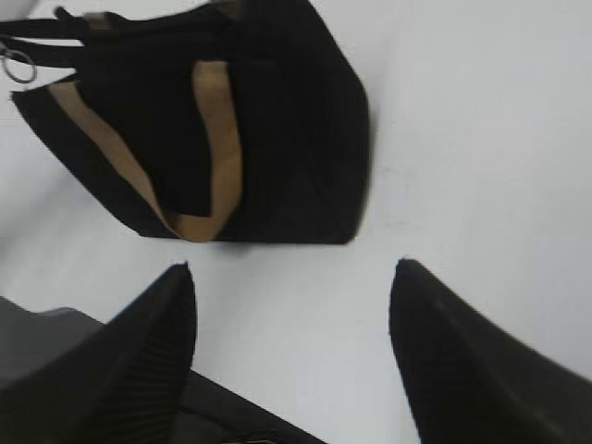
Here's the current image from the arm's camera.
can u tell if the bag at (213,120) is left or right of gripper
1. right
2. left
2
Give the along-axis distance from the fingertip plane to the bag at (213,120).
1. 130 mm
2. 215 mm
2
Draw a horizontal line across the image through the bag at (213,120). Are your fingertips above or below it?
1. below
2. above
1
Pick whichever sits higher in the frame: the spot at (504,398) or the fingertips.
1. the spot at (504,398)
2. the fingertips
2
